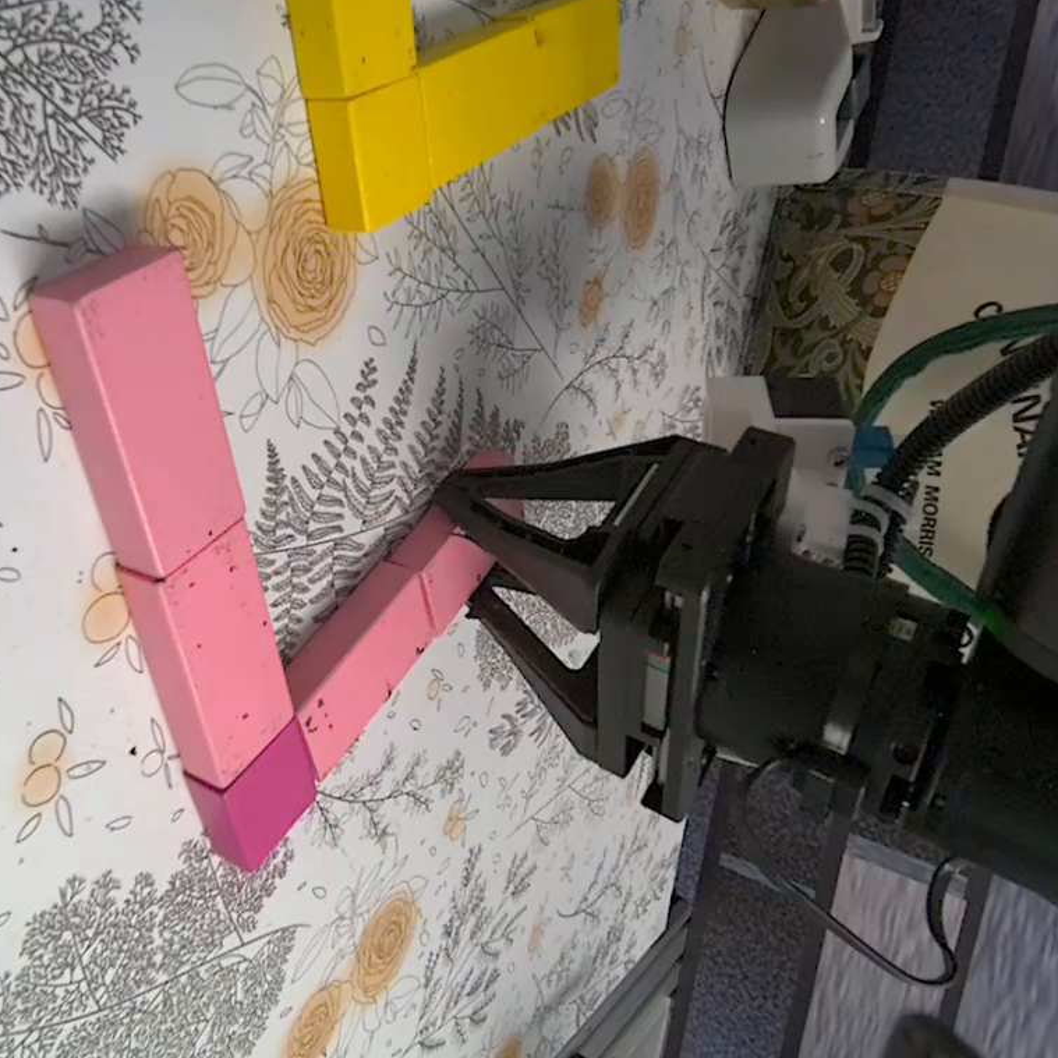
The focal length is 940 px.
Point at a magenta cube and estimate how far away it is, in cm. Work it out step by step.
Location: (257, 807)
Opposite edges: (205, 832), (314, 773)
Span in the image = sqrt((314 - 205)^2 + (832 - 773)^2) = 124 px
Physical span: about 3.3 cm
Depth = focal length * physical span / span in the image = 940 * 3.3 / 124 = 25.0 cm
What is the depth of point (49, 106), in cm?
17.7
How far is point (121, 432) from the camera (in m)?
0.188
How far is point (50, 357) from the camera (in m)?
0.185
